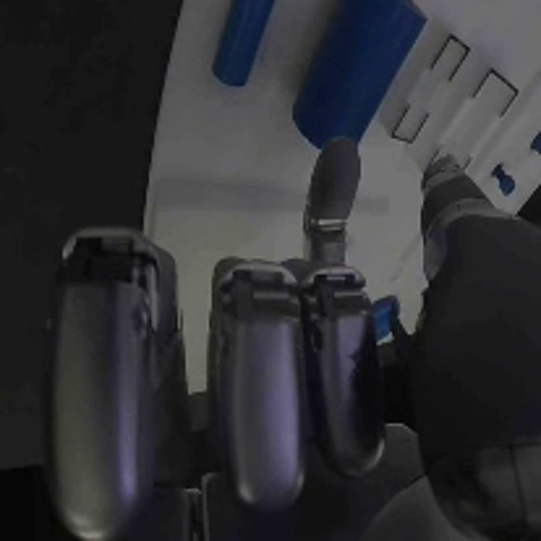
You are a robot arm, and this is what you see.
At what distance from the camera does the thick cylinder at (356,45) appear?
From the viewpoint of this photo, the thick cylinder at (356,45) is 11.5 cm away.
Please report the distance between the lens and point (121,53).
The estimated depth of point (121,53) from the camera is 11.7 cm.
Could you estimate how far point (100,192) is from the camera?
The camera's distance to point (100,192) comes out to 15.7 cm.
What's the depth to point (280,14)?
The camera is separated from point (280,14) by 12.0 cm.
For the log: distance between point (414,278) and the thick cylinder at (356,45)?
The distance separating point (414,278) and the thick cylinder at (356,45) is roughly 25.4 cm.
